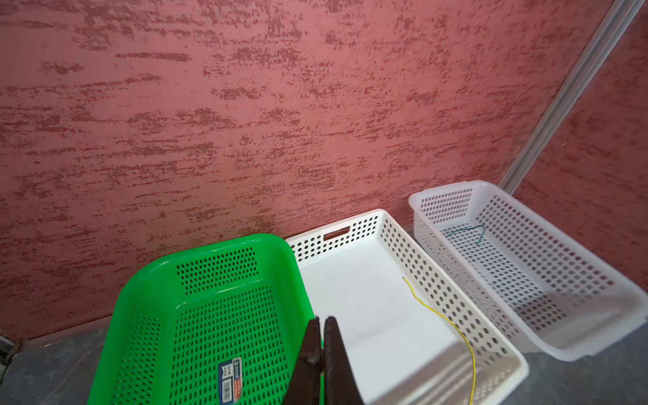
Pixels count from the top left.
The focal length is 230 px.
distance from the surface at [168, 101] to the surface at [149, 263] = 26 cm.
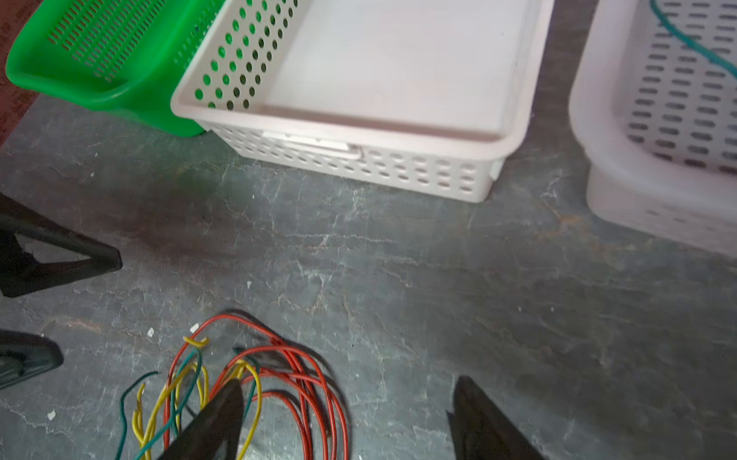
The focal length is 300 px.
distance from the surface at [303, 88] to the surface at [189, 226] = 18 cm.
